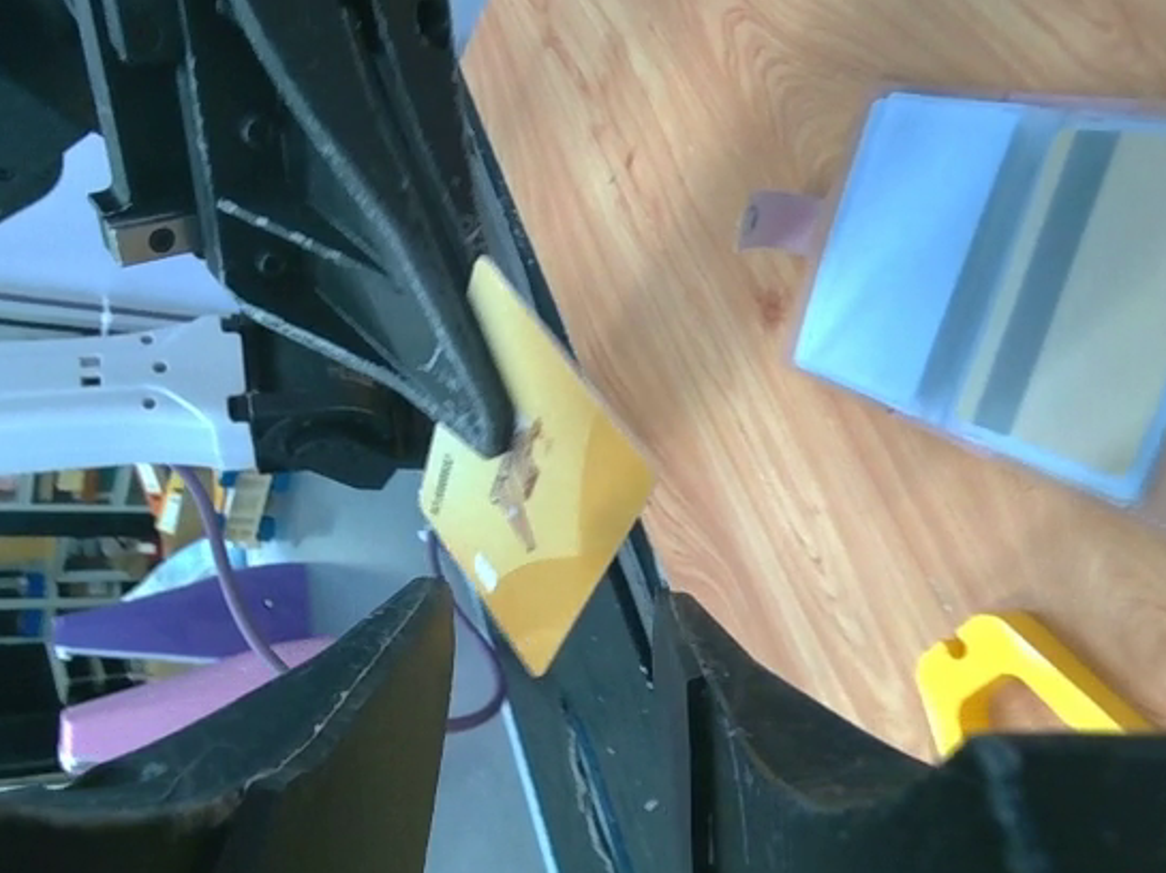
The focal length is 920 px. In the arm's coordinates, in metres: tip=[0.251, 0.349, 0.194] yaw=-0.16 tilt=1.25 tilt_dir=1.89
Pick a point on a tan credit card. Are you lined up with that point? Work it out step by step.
Tan credit card: at (535, 508)
Going straight down, the gripper lands at: (1106, 599)
Gap right in the picture ≈ -0.027 m
Gap up in the picture ≈ 0.019 m
Picture right, in the arm's axes = (cos(yaw), sin(yaw)) = (cos(-0.16), sin(-0.16)) = (0.987, -0.159)
Picture up, in the arm's axes = (-sin(yaw), cos(yaw)) = (0.159, 0.987)
Move = gap right * picture right + gap up * picture up = -0.027 * (0.987, -0.159) + 0.019 * (0.159, 0.987) = (-0.024, 0.023) m
Goal = tip + move = (0.251, 0.349) + (-0.024, 0.023) = (0.227, 0.372) m
Distance to move = sqrt((-0.024)^2 + 0.023^2) = 0.033 m
Lined up (within 0.02 m)? 0.033 >= 0.02, so no
